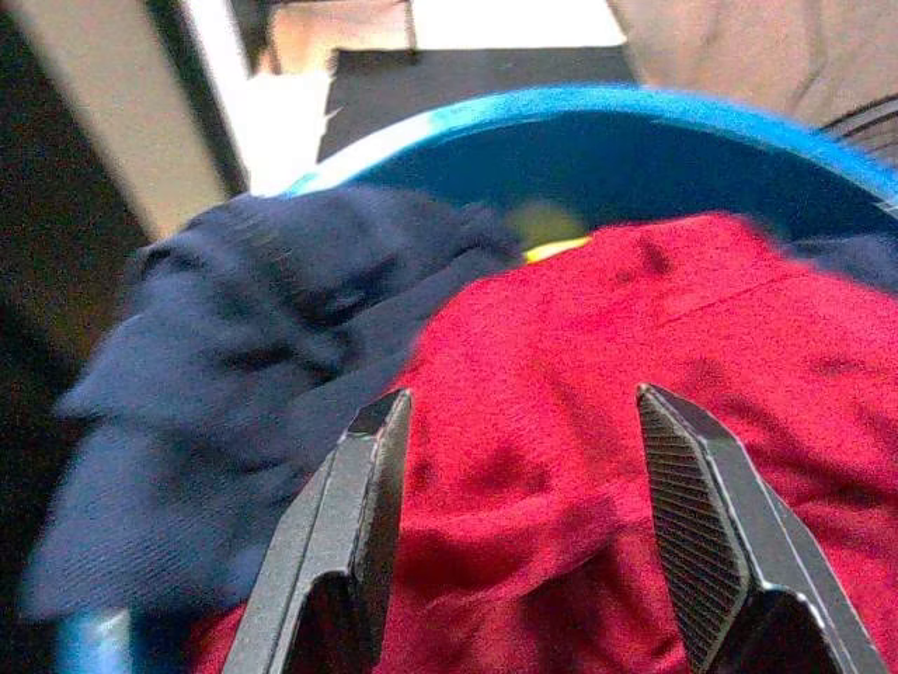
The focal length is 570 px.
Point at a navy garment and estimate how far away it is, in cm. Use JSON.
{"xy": [275, 316], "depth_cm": 17.3}
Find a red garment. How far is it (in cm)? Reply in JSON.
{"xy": [528, 569], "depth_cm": 13.8}
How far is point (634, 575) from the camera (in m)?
0.137
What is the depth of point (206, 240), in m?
0.158
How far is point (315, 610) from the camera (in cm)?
6.4
